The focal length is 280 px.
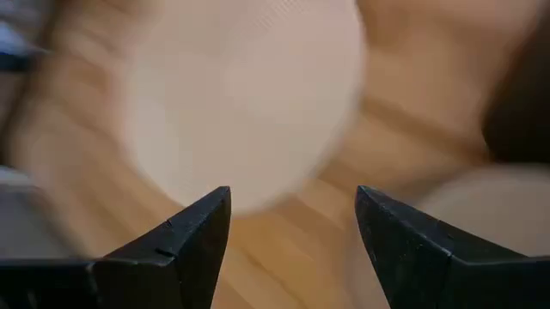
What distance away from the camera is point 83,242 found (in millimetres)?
442

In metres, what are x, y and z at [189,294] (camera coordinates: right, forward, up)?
(-0.019, 0.063, -0.032)

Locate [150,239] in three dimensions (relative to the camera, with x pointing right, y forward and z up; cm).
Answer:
(-2.9, 6.6, -2.0)

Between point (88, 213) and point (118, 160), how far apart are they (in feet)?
0.34

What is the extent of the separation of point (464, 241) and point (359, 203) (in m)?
0.04

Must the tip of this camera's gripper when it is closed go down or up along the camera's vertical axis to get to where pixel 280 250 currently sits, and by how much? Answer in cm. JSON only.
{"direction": "down", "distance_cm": 8.5}

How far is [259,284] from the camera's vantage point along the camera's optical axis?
0.31 m

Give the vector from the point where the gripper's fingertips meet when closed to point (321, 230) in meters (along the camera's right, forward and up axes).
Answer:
(0.037, 0.180, -0.059)

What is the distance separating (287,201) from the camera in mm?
307

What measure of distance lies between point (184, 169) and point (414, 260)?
33.1 cm

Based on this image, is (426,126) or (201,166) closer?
(426,126)

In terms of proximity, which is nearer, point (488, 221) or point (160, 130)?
point (488, 221)

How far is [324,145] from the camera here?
293mm

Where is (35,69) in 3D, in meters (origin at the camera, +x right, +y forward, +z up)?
(-0.471, 0.547, 0.170)

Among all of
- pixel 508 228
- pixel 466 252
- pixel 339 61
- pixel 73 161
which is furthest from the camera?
pixel 73 161

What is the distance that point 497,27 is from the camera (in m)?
0.24

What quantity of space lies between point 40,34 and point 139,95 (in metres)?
0.33

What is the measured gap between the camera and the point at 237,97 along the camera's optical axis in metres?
0.34

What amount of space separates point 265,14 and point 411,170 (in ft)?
0.79

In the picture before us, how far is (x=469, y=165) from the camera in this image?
0.24m

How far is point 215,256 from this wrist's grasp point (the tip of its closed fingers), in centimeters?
4.1

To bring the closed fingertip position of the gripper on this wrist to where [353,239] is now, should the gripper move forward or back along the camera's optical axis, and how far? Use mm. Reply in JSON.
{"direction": "forward", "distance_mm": 167}

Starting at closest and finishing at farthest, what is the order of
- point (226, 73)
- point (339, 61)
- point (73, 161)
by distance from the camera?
point (339, 61) < point (226, 73) < point (73, 161)

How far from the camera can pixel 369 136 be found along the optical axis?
0.913 feet

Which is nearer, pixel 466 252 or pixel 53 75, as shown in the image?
pixel 466 252

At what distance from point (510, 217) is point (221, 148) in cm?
29.0

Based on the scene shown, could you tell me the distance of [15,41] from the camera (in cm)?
54.3
